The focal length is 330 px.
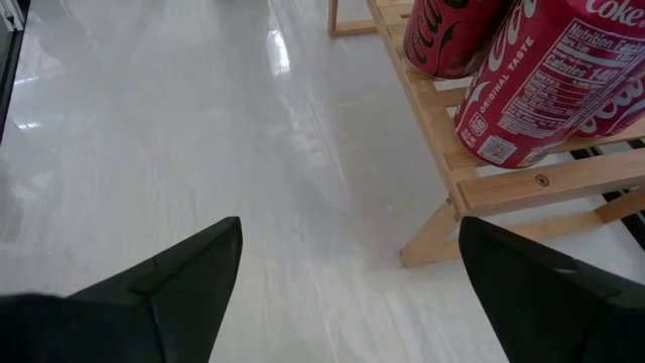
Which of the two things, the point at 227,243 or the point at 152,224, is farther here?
the point at 152,224

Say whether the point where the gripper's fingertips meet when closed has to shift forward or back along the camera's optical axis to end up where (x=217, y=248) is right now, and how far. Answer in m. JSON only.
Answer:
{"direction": "back", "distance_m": 0.024}

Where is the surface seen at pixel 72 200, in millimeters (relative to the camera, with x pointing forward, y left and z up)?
(388, 297, -22)

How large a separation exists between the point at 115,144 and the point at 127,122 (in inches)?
1.45

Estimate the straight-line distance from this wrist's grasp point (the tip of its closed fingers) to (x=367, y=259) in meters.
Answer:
0.266

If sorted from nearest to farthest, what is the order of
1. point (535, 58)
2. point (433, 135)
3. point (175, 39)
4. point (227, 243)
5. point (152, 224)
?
point (227, 243)
point (535, 58)
point (433, 135)
point (152, 224)
point (175, 39)

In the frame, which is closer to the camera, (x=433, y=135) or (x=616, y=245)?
(x=433, y=135)

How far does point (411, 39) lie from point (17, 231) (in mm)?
458

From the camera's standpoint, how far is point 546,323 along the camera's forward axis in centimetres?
7.3

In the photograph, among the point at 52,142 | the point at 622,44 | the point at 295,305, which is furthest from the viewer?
the point at 52,142

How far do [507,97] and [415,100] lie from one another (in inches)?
3.56

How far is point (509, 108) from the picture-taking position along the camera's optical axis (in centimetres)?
17.6

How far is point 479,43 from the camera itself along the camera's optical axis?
0.720 feet

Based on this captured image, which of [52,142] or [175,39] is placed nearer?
[52,142]

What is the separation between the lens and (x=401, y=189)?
0.406 m

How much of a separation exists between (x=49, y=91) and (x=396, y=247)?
52.4cm

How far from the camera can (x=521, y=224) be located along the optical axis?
0.388 m

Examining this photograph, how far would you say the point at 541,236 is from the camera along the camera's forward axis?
37.9cm

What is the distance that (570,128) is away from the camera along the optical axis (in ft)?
0.576

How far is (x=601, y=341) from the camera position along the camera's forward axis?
6.0cm

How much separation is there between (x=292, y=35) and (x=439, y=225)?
0.409 metres

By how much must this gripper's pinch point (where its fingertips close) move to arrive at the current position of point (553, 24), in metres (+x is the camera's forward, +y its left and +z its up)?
(0.028, -0.087, 0.084)

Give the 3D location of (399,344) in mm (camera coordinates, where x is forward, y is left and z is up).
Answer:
(325, -77, -161)

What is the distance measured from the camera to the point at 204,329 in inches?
3.17

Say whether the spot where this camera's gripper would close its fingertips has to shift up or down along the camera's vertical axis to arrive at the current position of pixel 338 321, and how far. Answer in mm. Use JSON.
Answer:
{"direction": "down", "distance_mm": 123}

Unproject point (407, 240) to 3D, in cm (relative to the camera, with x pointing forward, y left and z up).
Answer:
(37.6, -9.8, -6.7)

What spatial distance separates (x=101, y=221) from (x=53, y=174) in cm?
9.7
